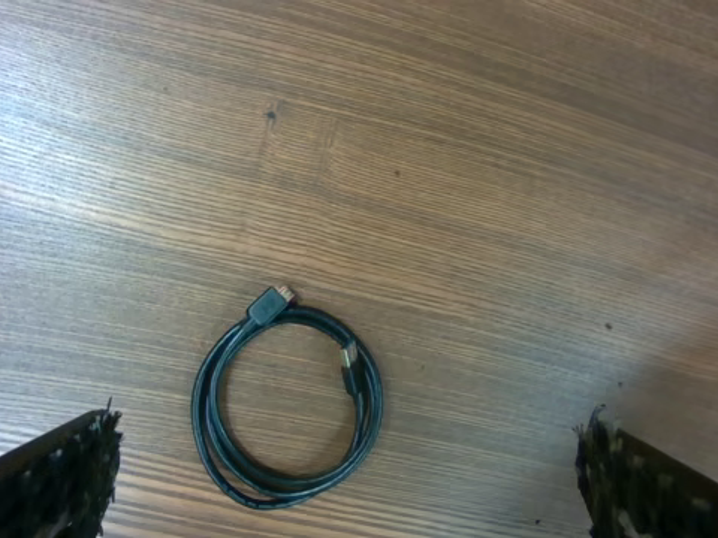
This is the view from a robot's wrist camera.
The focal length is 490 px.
Between the spot at column 216, row 386 and the spot at column 694, row 269, the one that comes first in depth is the spot at column 216, row 386.
In camera coordinates, the spot at column 308, row 407 has a depth of thirty centimetres.
The photo places the spot at column 594, row 118 at a depth of thirty-two centimetres.
